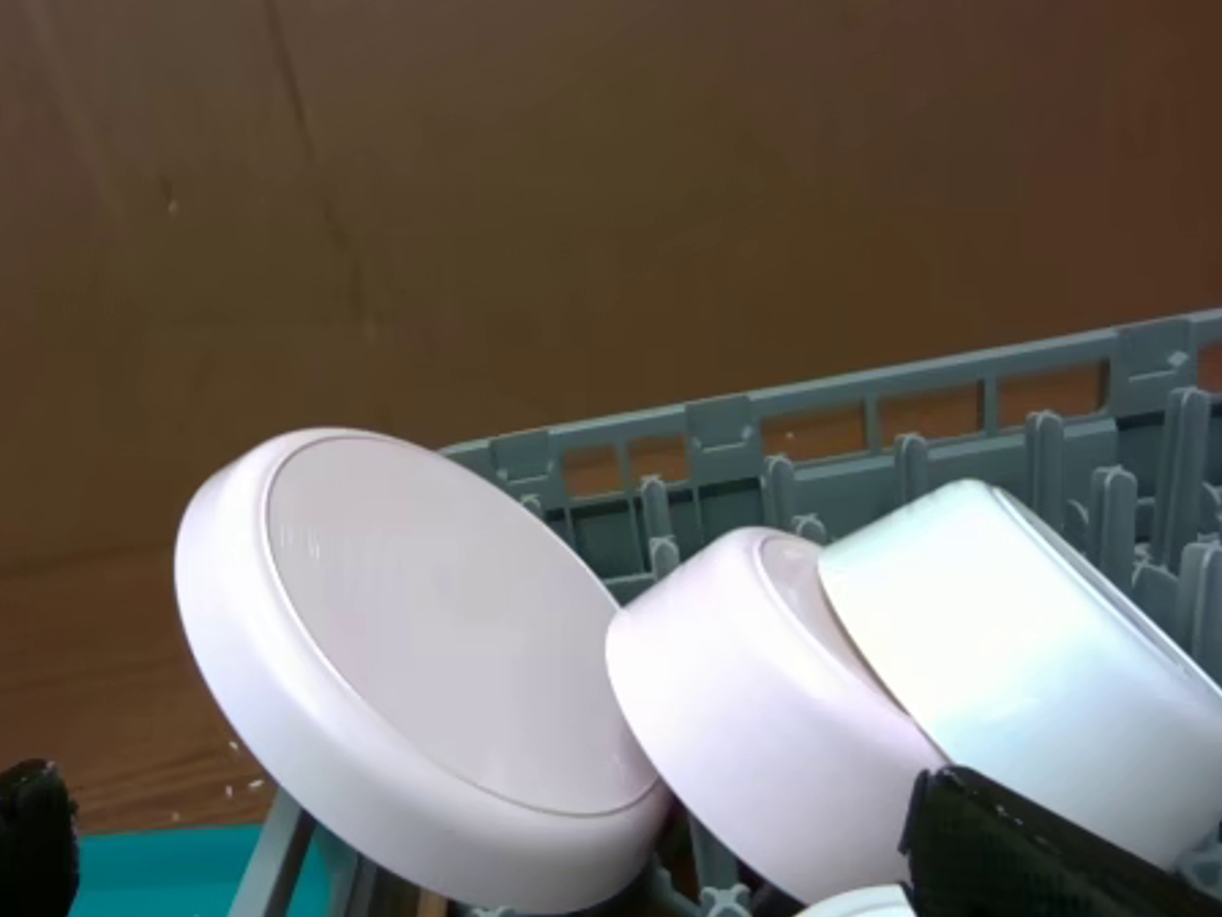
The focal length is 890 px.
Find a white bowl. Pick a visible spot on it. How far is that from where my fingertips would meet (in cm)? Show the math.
Where the fingertips would meet: pixel (489, 813), depth ~ 9.5 cm
White bowl: pixel (399, 612), depth ~ 25.6 cm
Ahead = object depth - fingertip depth = 25.6 - 9.5 = 16.1 cm
Right of the fingertips ~ -2.6 cm
Down from the fingertips ~ 0.1 cm
Distance = sqrt(ahead**2 + right**2 + down**2) = sqrt(16.1**2 + (-2.6)**2 + 0.1**2) = 16.3 cm
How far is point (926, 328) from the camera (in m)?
0.584
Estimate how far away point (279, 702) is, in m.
0.210
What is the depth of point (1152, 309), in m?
0.570
